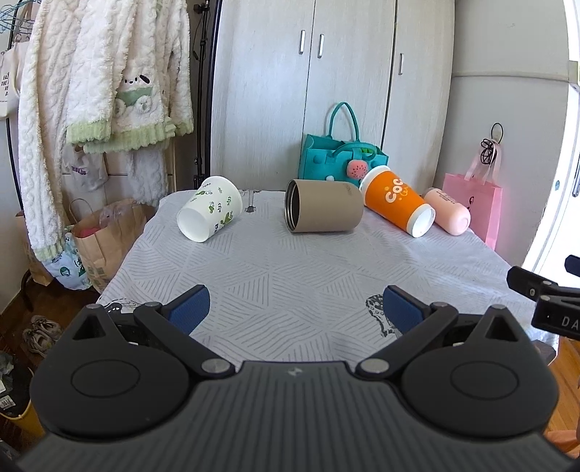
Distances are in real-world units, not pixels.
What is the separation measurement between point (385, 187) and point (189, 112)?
69.8 centimetres

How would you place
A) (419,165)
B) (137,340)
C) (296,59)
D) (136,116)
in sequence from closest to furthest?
1. (137,340)
2. (136,116)
3. (296,59)
4. (419,165)

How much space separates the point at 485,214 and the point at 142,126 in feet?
3.616

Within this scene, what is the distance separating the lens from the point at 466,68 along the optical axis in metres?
0.890

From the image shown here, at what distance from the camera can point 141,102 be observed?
54.8cm

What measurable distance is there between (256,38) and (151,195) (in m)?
0.700

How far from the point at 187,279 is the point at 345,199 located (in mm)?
229

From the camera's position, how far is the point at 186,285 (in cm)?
26.1

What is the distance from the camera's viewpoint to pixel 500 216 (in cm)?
77.3

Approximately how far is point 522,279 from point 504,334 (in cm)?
12.4

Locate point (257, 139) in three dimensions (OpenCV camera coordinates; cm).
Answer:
(-12.9, -31.4, 95.4)

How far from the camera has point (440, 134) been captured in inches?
43.10

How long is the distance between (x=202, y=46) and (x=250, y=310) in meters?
1.163

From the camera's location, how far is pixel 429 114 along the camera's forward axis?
1.036 meters

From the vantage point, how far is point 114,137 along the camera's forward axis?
0.538m

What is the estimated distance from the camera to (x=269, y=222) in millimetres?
409

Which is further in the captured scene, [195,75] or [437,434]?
[195,75]

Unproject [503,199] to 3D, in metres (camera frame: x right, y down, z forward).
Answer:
(0.767, -0.094, 0.761)

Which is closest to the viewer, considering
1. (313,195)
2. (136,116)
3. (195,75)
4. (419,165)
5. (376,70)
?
(313,195)

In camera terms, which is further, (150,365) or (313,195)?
(313,195)

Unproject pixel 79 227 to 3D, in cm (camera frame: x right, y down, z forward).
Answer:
(-80.3, 1.1, 78.3)

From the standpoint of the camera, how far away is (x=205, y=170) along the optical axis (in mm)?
980

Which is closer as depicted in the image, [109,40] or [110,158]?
[109,40]
